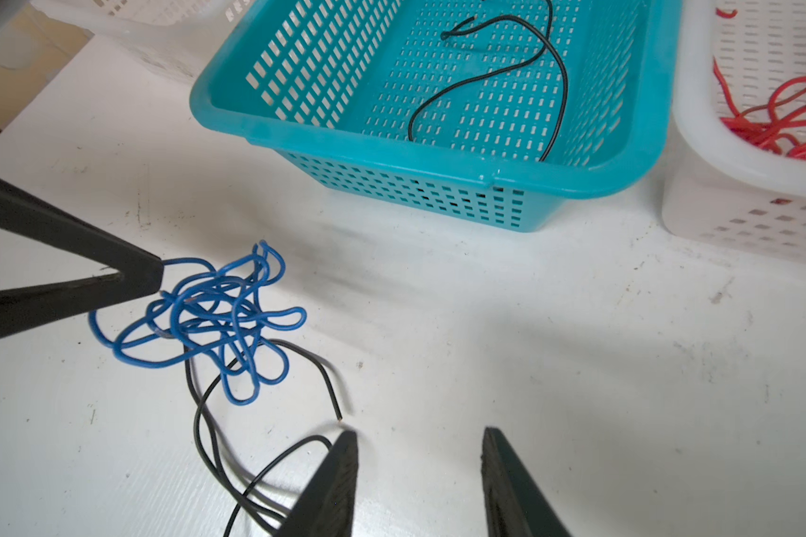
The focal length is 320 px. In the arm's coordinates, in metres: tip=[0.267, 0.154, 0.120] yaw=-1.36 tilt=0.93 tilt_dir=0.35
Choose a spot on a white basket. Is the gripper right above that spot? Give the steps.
White basket: at (749, 199)
Spot straight below the gripper: (448, 442)
Gap right in the picture ≈ 0.151 m
Gap up in the picture ≈ 0.098 m
Picture right, in the arm's axes = (cos(yaw), sin(yaw)) = (cos(-1.36), sin(-1.36)) = (0.209, -0.978)
Picture up, in the arm's axes = (-sin(yaw), cos(yaw)) = (0.978, 0.209)
Move = gap right × picture right + gap up × picture up = 0.151 × (0.209, -0.978) + 0.098 × (0.978, 0.209) = (0.127, -0.127) m
New position = tip + move = (0.267, 0.154) + (0.127, -0.127) = (0.394, 0.027) m
Length of the move = √(0.127² + (-0.127)²) = 0.180 m
Lined up (within 0.02 m)? 0.180 ≥ 0.02, so no
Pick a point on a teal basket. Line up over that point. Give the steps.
Teal basket: at (318, 79)
Spot straight below the gripper: (448, 442)
Gap right in the picture ≈ -0.099 m
Gap up in the picture ≈ 0.260 m
Picture right, in the arm's axes = (cos(yaw), sin(yaw)) = (cos(-1.36), sin(-1.36)) = (0.209, -0.978)
Picture up, in the arm's axes = (-sin(yaw), cos(yaw)) = (0.978, 0.209)
Move = gap right × picture right + gap up × picture up = -0.099 × (0.209, -0.978) + 0.260 × (0.978, 0.209) = (0.234, 0.151) m
New position = tip + move = (0.267, 0.154) + (0.234, 0.151) = (0.501, 0.305) m
Length of the move = √(0.234² + 0.151²) = 0.278 m
Lined up already (within 0.02 m)? 0.278 ≥ 0.02, so no
